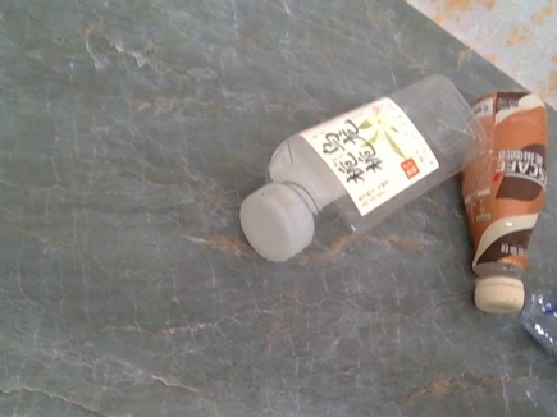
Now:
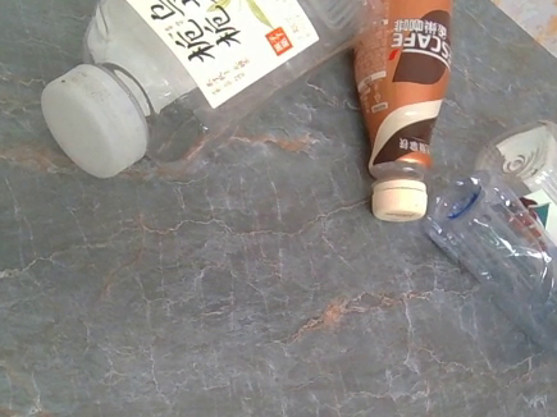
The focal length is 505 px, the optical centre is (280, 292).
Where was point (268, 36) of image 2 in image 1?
[402, 164]
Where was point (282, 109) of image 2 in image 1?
[402, 216]
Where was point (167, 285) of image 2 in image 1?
[311, 347]
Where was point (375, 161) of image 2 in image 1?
[478, 261]
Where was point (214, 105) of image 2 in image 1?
[362, 214]
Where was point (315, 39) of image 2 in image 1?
[436, 166]
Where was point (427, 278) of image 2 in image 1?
[522, 365]
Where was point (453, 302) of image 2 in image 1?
[548, 390]
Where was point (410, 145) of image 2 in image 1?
[510, 249]
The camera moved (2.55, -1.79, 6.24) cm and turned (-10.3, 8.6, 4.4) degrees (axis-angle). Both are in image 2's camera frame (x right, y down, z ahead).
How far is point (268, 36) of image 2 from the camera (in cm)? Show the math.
Match in image 1: (402, 164)
Lens distortion: small
Without the rotation = (402, 164) rotated by (10.3, -8.6, -4.4) degrees = (315, 59)
Disparity in x = 315 - 268 = 47 px
Pixels from centre = 315 - 280 = 35 px
Depth = (focal length * move right - pixels from centre * move ahead) / disparity = (505 * 2.55 - 35 * 6.24) / 47 = (1287.75 - 218.4) / 47 = 1069.35 / 47 = 22.8 cm
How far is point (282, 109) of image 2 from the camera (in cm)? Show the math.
Match in image 1: (402, 216)
Lens distortion: small
Without the rotation = (402, 216) rotated by (10.3, -8.6, -4.4) degrees = (318, 116)
Disparity in x = 318 - 282 = 36 px
Pixels from centre = 318 - 280 = 38 px
Depth = (focal length * move right - pixels from centre * move ahead) / disparity = (505 * 2.55 - 38 * 6.24) / 36 = (1287.75 - 237.12) / 36 = 1050.63 / 36 = 29.2 cm
